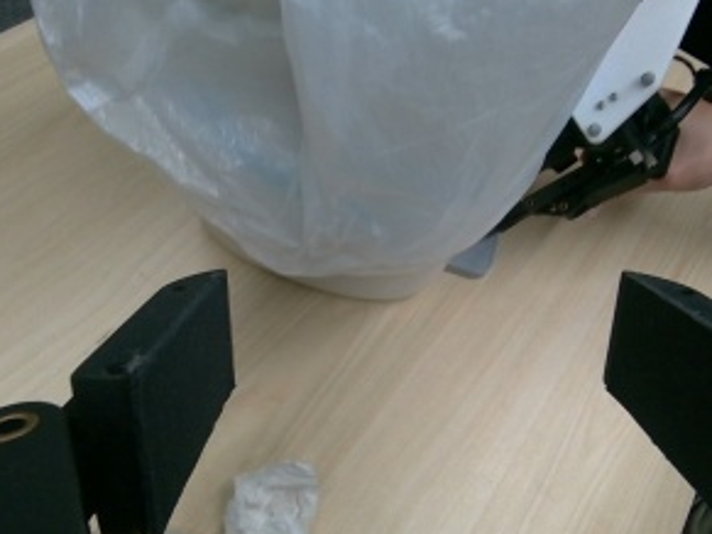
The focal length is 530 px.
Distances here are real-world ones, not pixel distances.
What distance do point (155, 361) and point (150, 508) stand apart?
19 millimetres

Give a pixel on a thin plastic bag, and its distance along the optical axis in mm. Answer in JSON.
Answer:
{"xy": [346, 109], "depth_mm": 169}

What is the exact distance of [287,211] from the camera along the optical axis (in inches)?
8.63

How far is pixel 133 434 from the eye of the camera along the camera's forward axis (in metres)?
0.067

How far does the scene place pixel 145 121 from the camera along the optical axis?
0.211m

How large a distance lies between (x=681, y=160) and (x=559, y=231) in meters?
0.101

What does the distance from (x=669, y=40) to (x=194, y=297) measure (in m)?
0.272

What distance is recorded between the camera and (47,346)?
0.316 metres

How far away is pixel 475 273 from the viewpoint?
1.217 ft

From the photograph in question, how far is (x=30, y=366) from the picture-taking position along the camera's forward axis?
12.17 inches

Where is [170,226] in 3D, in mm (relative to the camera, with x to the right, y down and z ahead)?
(-126, -27, 364)

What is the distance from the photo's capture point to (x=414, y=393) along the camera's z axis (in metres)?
0.332

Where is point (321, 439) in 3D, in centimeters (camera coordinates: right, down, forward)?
(-2.0, 10.1, 31.1)

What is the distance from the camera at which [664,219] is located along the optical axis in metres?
0.429

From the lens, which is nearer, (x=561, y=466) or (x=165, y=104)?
(x=165, y=104)

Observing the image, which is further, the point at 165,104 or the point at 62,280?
the point at 62,280

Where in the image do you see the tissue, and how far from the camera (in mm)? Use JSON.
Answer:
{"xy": [263, 515], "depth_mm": 273}

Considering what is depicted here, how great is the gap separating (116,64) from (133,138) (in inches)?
1.07

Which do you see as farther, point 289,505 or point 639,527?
point 639,527
